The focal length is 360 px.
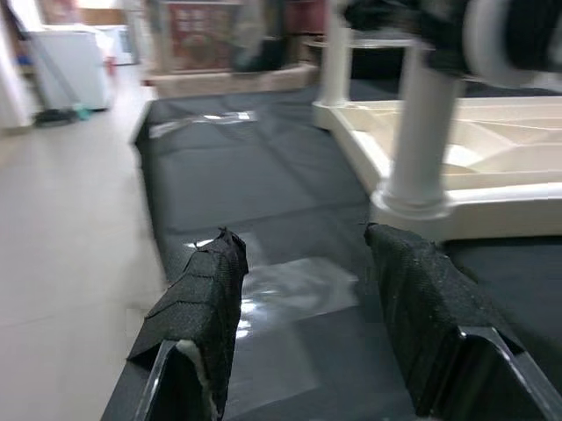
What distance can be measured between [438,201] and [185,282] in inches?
8.52

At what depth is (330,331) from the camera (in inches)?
7.91

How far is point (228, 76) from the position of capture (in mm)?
1110

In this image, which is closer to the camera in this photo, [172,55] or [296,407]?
[296,407]

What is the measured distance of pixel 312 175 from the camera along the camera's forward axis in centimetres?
39.3

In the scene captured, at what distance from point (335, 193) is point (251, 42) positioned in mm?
909

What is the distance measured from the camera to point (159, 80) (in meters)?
1.044

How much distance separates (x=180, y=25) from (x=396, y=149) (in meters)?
1.003

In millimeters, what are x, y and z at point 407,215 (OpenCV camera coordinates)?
(86, 3, 249)

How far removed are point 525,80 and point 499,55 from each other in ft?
0.065

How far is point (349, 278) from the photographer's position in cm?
24.1

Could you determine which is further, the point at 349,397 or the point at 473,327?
the point at 349,397

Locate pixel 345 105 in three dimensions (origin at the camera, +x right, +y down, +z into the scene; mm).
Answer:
(88, -151, 514)

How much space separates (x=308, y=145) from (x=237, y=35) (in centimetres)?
76.4

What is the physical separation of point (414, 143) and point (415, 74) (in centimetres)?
4.3

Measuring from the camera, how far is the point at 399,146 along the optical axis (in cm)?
24.6

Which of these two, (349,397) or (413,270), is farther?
(349,397)

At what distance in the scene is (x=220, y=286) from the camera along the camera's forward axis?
7.6 centimetres

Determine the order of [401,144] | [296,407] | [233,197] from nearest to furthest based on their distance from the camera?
1. [296,407]
2. [401,144]
3. [233,197]

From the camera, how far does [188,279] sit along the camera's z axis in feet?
0.249

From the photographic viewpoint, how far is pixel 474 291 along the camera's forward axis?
69 millimetres

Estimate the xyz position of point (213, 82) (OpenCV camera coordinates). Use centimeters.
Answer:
(-21.8, -39.7, 110.1)

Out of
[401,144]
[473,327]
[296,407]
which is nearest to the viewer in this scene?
[473,327]
